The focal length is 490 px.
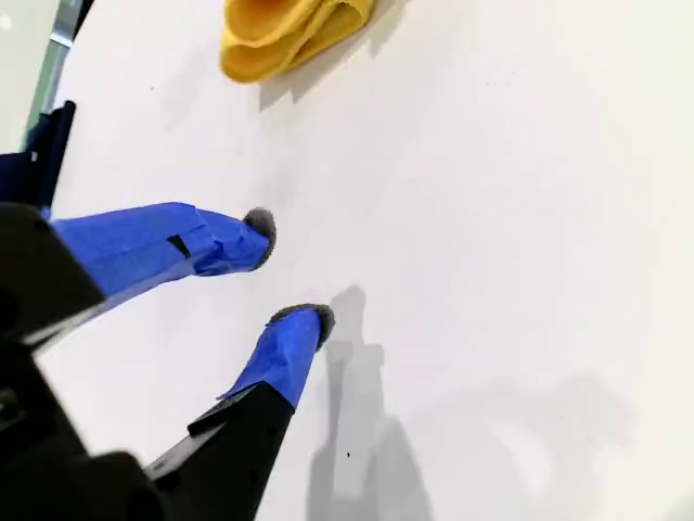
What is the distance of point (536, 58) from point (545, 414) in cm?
11.1

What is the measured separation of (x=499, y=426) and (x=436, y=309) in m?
0.041

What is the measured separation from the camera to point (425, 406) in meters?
0.162

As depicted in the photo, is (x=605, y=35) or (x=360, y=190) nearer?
(x=605, y=35)

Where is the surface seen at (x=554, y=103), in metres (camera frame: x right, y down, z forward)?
(0.063, -0.048, 0.152)

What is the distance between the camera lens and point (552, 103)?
153 millimetres

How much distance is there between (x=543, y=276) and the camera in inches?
5.54

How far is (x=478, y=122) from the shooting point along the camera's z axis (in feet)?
0.560

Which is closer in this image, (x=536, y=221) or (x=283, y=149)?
(x=536, y=221)

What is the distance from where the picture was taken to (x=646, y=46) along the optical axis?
0.448 feet

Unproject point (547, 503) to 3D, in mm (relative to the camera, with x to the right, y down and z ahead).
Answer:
(52, 65, 131)

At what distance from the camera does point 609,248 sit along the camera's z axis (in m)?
0.130

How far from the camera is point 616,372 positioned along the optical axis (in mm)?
126

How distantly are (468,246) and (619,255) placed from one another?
0.045m

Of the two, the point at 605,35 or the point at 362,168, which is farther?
the point at 362,168

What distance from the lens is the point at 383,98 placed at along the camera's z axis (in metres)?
0.210

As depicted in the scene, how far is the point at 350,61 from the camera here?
0.768 feet

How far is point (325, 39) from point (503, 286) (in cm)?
16.2

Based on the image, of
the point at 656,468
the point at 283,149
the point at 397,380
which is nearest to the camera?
the point at 656,468

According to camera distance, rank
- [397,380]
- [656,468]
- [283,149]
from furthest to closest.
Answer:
[283,149], [397,380], [656,468]

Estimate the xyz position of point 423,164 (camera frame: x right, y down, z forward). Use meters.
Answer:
(0.027, -0.036, 0.184)

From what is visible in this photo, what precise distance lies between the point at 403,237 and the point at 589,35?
8.6cm

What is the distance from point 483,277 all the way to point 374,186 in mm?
67
